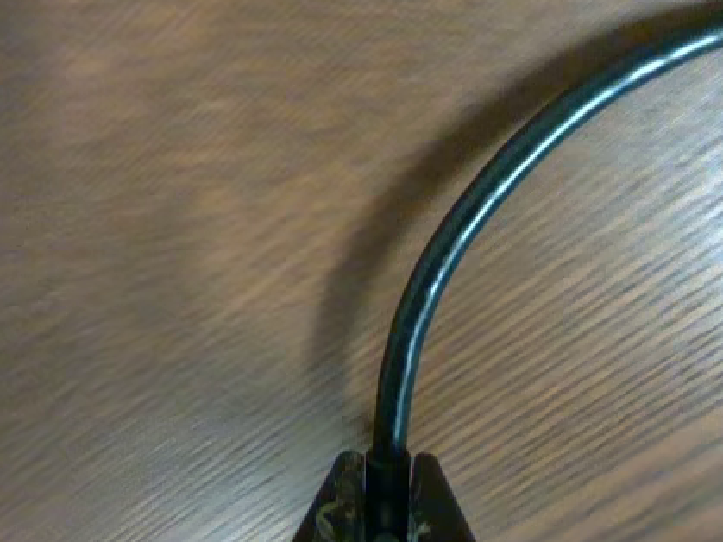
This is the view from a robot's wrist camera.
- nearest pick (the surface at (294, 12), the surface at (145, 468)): the surface at (294, 12)
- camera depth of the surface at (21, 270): 9.5 cm
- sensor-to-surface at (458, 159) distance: 8.4 cm
